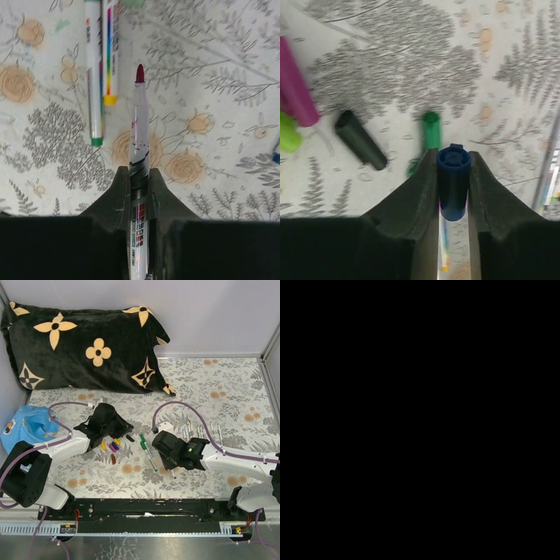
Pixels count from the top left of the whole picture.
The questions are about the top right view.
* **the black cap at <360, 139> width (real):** 0.5 in
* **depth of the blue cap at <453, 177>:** 4.8 in
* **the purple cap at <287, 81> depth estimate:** 5.6 in
